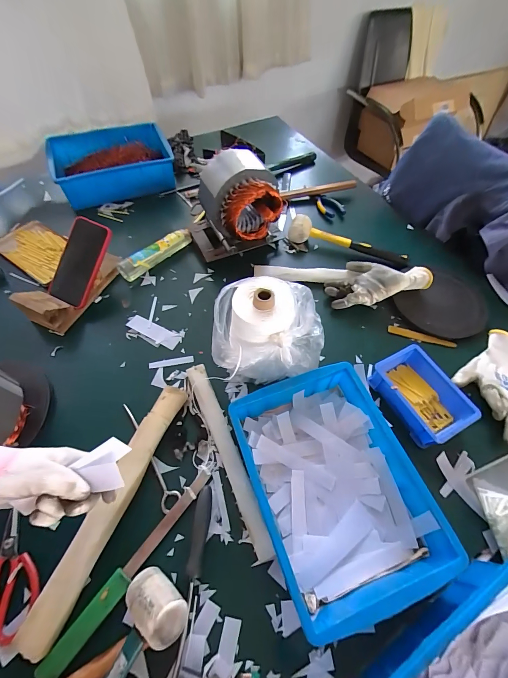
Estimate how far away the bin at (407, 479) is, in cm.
41.4
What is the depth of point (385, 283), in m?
0.613
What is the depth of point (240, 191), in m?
0.548
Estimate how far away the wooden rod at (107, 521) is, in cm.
41.5
